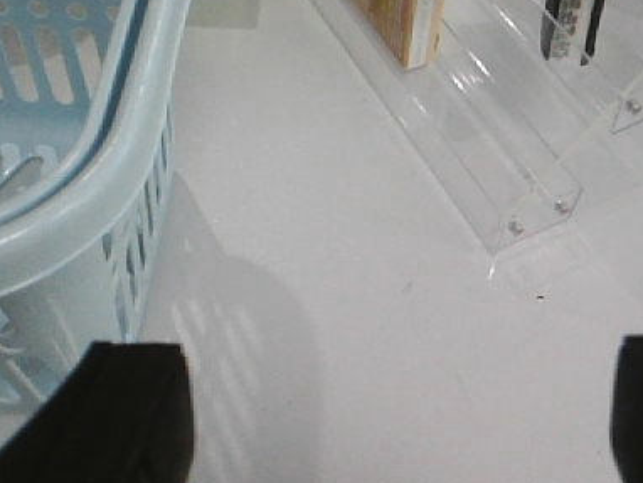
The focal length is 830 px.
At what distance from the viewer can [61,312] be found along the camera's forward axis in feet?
1.01

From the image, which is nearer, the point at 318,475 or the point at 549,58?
the point at 318,475

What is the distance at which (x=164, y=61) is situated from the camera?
0.923 feet

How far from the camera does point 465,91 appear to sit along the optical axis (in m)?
0.52

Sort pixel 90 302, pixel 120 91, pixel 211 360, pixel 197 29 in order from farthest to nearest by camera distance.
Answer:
pixel 197 29 → pixel 211 360 → pixel 90 302 → pixel 120 91

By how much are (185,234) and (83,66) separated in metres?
0.10

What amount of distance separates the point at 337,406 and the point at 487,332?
86mm

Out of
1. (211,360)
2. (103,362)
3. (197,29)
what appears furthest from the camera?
(197,29)

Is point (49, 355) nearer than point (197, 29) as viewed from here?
Yes

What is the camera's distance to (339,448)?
39.3 centimetres

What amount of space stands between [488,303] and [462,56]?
184mm

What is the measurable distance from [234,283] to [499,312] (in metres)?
0.14

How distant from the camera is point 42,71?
44.6cm

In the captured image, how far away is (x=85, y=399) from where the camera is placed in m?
0.10

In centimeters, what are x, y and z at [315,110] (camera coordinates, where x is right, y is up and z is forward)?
(-0.4, 8.1, 50.7)

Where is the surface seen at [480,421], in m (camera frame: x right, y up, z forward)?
(0.076, -0.085, 0.399)

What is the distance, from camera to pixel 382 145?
49.1 cm

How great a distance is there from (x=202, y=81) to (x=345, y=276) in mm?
166

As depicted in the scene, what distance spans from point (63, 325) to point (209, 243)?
142mm

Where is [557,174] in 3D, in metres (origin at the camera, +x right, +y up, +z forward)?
(0.139, 0.039, 0.478)

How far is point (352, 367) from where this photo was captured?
41.5 cm

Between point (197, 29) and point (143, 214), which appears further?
point (197, 29)

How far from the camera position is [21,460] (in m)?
0.09
